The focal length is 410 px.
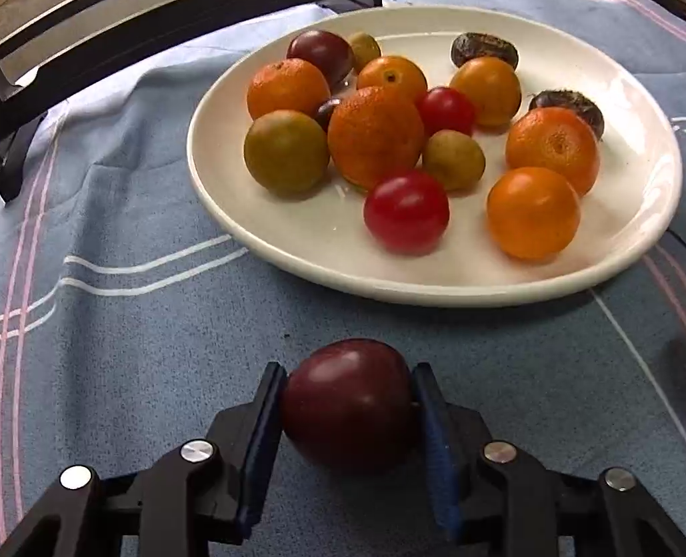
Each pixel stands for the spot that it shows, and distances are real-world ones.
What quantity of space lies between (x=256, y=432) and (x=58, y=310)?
4.78 inches

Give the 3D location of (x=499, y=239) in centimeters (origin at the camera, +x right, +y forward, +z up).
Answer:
(5.7, 14.2, 1.4)

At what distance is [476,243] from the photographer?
0.160 metres

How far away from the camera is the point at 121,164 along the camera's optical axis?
21.8 cm

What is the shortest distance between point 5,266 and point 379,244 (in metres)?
0.228

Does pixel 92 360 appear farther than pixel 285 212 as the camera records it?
No

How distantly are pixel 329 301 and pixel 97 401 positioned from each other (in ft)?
0.329

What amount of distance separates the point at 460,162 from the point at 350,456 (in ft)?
0.403

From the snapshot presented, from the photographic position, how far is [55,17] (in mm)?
217

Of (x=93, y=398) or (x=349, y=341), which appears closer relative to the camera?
(x=349, y=341)

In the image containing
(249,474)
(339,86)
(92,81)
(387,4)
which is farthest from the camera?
(387,4)

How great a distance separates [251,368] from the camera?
145mm

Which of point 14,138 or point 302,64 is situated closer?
point 302,64

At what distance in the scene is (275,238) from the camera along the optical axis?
157 millimetres

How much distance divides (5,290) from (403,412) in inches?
9.04

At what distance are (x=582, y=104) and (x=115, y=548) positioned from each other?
25.1 centimetres

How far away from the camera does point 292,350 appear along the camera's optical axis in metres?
0.147

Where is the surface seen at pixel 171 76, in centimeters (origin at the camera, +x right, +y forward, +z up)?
(-14.2, 28.8, 16.7)

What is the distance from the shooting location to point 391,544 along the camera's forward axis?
10.5 cm

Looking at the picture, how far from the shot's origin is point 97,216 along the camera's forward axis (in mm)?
188

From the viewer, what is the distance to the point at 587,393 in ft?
0.409

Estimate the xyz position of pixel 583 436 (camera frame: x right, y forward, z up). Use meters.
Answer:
(0.083, 0.116, -0.055)

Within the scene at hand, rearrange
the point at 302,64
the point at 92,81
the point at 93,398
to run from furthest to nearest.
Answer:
the point at 92,81 → the point at 302,64 → the point at 93,398
